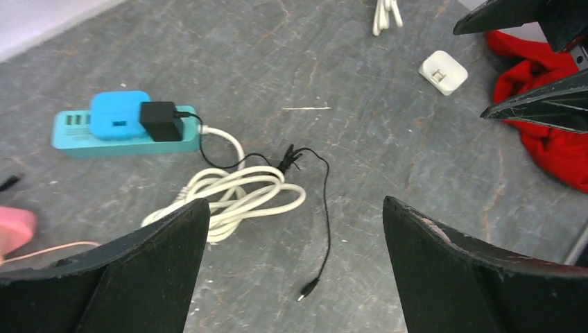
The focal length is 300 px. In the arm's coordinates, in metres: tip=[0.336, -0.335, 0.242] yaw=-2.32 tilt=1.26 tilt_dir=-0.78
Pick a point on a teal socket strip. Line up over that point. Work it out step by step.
Teal socket strip: pixel (74, 140)
Spot straight below the gripper: (278, 252)
Offset right in the picture ≈ -0.238 m
Offset up in the picture ≈ 0.119 m
Picture right, in the arm's axes = (cos(yaw), sin(yaw)) = (cos(-2.32), sin(-2.32)) = (-0.681, -0.732)
Picture up, in the arm's axes = (-sin(yaw), cos(yaw)) = (0.732, -0.681)
Move = offset right * picture right + offset up * picture up = -0.238 * (-0.681, -0.732) + 0.119 * (0.732, -0.681) = (0.249, 0.093) m
New position = tip + move = (0.336, -0.335) + (0.249, 0.093) = (0.585, -0.242) m
Distance to move = sqrt(0.249^2 + 0.093^2) = 0.266 m
Already lined up (within 0.02 m)? 0.266 >= 0.02, so no
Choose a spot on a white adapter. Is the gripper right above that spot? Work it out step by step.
White adapter: pixel (444, 72)
Spot straight below the gripper: (278, 252)
Offset right in the picture ≈ 0.247 m
Offset up in the picture ≈ 0.264 m
Picture right, in the arm's axes = (cos(yaw), sin(yaw)) = (cos(-2.32), sin(-2.32)) = (-0.681, -0.732)
Picture up, in the arm's axes = (-sin(yaw), cos(yaw)) = (0.732, -0.681)
Move = offset right * picture right + offset up * picture up = 0.247 * (-0.681, -0.732) + 0.264 * (0.732, -0.681) = (0.025, -0.361) m
New position = tip + move = (0.336, -0.335) + (0.025, -0.361) = (0.361, -0.696) m
Distance to move = sqrt(0.025^2 + (-0.361)^2) = 0.362 m
Lined up (within 0.02 m)? 0.362 >= 0.02, so no
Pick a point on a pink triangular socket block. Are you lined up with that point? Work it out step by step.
Pink triangular socket block: pixel (17, 218)
Spot straight below the gripper: (278, 252)
Offset right in the picture ≈ -0.271 m
Offset up in the picture ≈ 0.028 m
Picture right, in the arm's axes = (cos(yaw), sin(yaw)) = (cos(-2.32), sin(-2.32)) = (-0.681, -0.732)
Picture up, in the arm's axes = (-sin(yaw), cos(yaw)) = (0.732, -0.681)
Move = offset right * picture right + offset up * picture up = -0.271 * (-0.681, -0.732) + 0.028 * (0.732, -0.681) = (0.205, 0.179) m
New position = tip + move = (0.336, -0.335) + (0.205, 0.179) = (0.541, -0.156) m
Distance to move = sqrt(0.205^2 + 0.179^2) = 0.272 m
Lined up (within 0.02 m)? 0.272 >= 0.02, so no
